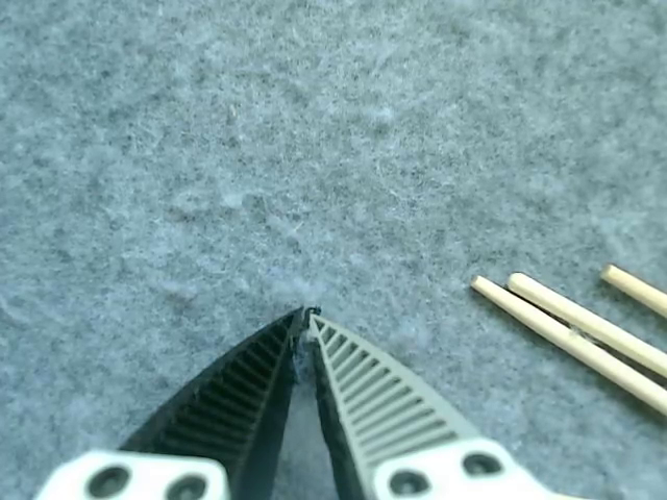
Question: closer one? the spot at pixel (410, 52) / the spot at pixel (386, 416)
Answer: the spot at pixel (386, 416)

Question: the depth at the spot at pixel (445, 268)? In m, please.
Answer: 0.137 meters

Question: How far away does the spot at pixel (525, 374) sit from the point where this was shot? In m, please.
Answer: 0.135 meters

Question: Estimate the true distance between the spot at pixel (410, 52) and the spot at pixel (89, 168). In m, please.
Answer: 0.100 meters

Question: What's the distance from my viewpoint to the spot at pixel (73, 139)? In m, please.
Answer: 0.138 meters

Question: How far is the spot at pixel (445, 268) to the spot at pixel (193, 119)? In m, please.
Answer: 0.086 meters

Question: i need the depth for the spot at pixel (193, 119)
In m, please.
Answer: 0.139 meters

